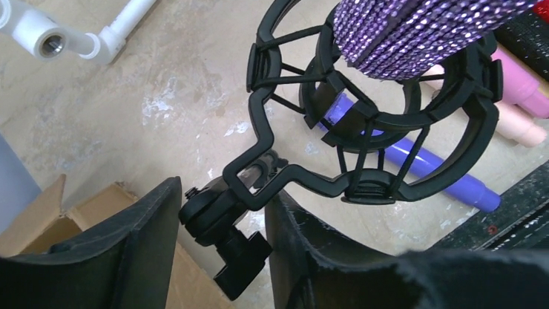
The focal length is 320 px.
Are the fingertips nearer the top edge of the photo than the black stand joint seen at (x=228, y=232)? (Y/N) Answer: Y.
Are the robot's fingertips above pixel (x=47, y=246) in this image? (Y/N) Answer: Y.
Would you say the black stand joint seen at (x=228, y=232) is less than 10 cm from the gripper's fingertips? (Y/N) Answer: Y.
